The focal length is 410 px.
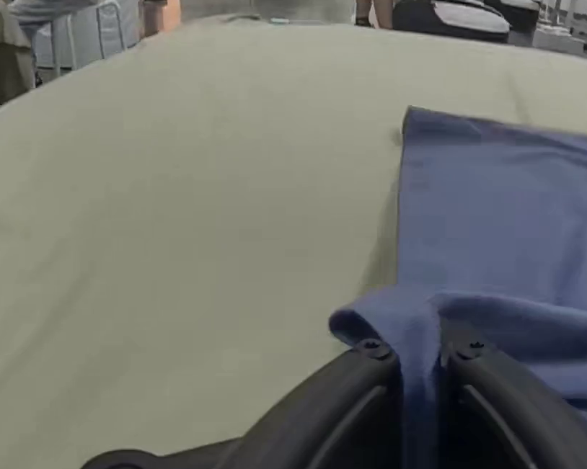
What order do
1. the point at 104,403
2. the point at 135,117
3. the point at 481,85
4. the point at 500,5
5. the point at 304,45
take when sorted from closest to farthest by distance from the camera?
the point at 104,403 < the point at 135,117 < the point at 481,85 < the point at 304,45 < the point at 500,5

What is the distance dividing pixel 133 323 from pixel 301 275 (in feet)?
0.356

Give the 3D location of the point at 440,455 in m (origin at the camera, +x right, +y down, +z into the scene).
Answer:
(0.033, 0.060, 0.095)

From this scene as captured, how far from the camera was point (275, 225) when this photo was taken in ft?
0.998

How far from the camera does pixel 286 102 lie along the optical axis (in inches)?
19.45

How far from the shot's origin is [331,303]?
0.798ft

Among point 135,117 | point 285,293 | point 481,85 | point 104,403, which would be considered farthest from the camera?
point 481,85

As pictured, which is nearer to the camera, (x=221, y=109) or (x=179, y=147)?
(x=179, y=147)

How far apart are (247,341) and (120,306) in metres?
0.085

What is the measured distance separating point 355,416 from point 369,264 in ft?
0.621

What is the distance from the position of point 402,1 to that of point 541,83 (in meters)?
1.879

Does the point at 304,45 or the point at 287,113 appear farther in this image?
the point at 304,45

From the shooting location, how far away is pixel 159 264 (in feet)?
0.902

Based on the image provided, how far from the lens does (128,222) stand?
312 mm

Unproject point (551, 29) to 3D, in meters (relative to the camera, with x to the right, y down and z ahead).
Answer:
(2.050, -1.653, 2.556)

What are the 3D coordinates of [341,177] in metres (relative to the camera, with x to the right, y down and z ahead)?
(0.041, -0.049, 0.353)

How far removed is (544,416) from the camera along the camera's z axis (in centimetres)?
6.5

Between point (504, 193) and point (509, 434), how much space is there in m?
0.254

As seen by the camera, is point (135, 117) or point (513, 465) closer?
point (513, 465)

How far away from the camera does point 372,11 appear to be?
2.245 m

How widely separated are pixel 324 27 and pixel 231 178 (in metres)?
0.664

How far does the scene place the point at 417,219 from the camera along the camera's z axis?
27.9cm

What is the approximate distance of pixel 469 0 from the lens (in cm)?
204.0
